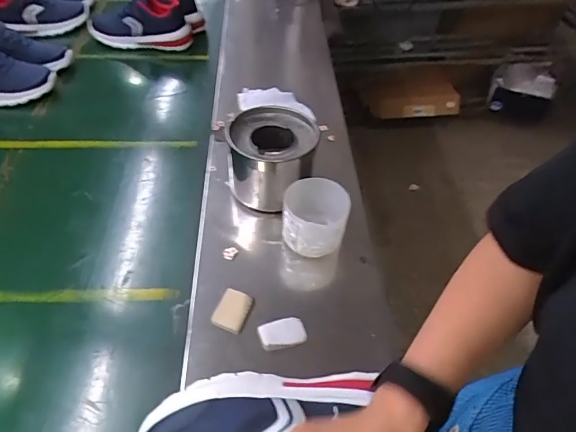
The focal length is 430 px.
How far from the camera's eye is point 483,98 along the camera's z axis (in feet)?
6.420

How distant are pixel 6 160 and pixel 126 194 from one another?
0.775 feet

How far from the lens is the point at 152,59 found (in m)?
1.092

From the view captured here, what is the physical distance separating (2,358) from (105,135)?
680 millimetres

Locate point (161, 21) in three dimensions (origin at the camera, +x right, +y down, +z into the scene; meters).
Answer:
(-0.297, -0.458, 1.012)

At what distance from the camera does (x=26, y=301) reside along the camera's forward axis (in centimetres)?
60.8

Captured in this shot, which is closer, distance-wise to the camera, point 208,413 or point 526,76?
point 208,413

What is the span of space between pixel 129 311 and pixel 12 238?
0.242 metres

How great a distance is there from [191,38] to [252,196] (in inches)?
22.46

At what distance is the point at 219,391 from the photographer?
1.374 feet

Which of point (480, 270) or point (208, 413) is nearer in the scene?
point (480, 270)

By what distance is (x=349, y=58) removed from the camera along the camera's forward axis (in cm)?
181.1

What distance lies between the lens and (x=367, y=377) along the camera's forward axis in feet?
1.508

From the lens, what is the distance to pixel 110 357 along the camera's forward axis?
1.827 ft

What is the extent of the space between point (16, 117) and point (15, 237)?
1.337 ft

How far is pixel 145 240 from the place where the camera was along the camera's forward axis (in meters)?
0.692

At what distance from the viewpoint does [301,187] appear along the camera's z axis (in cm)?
63.4

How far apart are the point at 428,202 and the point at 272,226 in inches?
46.66

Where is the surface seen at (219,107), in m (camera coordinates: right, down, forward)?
(-0.165, -0.261, 1.038)

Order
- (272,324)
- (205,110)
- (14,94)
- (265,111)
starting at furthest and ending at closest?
(205,110) → (14,94) → (265,111) → (272,324)

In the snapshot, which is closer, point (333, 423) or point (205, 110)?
point (333, 423)

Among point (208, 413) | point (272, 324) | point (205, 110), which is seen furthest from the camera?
point (205, 110)

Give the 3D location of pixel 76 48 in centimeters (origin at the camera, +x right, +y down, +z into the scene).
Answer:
(-51.3, -40.5, 103.4)
